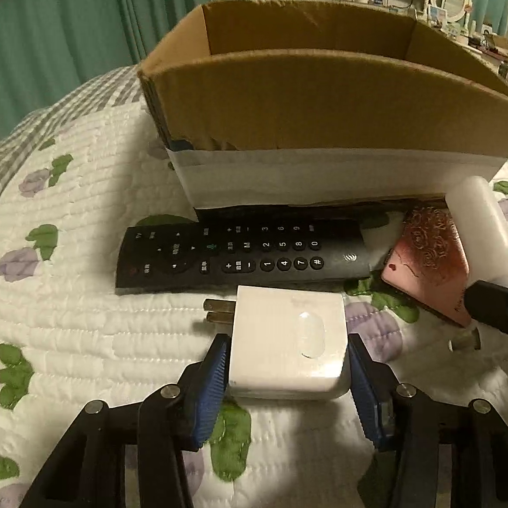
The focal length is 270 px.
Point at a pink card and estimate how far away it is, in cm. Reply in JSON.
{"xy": [426, 265], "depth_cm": 14.8}
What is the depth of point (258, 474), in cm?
9.8
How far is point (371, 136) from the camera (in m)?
0.107
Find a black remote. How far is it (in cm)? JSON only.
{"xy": [172, 257], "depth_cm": 14.2}
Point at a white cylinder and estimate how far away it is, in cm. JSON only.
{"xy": [496, 259], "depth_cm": 10.2}
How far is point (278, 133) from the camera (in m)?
0.101
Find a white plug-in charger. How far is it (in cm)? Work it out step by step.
Pixel: (288, 336)
Edge pixels: (232, 340), (345, 349)
Size in pixels = √((345 - 232)² + (349 - 340)²) = 113 px
Real size ≈ 4.9 cm
Distance from the camera = focal length × real size / size in pixels = 270 × 4.9 / 113 = 11.7 cm
